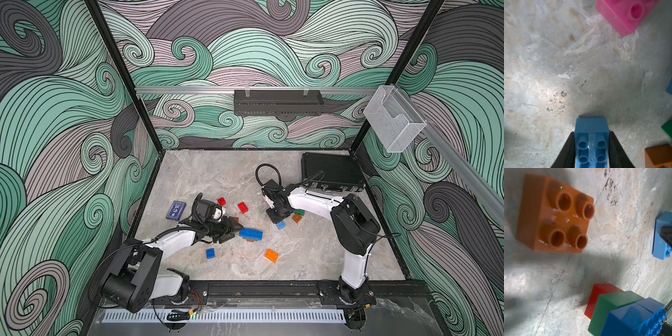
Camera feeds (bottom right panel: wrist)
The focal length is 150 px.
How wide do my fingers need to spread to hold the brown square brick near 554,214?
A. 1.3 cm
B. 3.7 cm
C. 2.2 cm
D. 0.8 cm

B

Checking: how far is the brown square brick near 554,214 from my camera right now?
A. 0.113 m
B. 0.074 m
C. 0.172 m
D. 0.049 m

B

